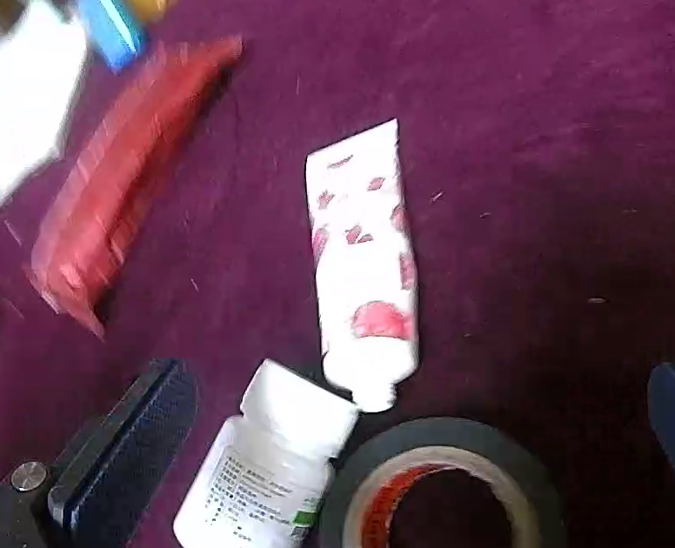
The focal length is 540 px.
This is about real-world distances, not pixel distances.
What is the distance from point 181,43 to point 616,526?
0.352 m

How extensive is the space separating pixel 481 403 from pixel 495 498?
26 millimetres

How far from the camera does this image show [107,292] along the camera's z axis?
0.806 feet

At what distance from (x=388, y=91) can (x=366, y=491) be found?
0.477 ft

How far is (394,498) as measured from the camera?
12.5cm

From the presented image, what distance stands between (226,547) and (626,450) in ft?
0.327

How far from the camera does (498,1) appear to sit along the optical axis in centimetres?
18.8

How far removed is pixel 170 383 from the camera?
10.7cm

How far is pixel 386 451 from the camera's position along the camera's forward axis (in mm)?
121

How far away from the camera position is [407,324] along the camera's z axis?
0.133m

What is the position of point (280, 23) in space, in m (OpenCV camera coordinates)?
(-0.034, -0.135, 0.269)

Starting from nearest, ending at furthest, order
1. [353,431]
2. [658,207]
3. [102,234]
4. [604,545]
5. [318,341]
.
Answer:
[604,545] → [658,207] → [353,431] → [318,341] → [102,234]

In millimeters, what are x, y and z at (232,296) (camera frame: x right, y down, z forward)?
(-39, 9, 197)

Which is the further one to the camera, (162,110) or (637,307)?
(162,110)

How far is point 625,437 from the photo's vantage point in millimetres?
108

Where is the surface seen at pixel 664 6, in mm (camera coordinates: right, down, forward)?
(113, -92, 144)

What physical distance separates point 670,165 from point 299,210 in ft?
0.417

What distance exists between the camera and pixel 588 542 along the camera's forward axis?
103 mm

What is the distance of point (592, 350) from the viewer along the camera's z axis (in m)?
0.121

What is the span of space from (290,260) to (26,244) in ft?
0.819

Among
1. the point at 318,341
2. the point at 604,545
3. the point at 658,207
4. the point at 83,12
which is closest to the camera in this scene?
the point at 604,545

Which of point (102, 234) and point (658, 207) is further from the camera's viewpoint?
point (102, 234)
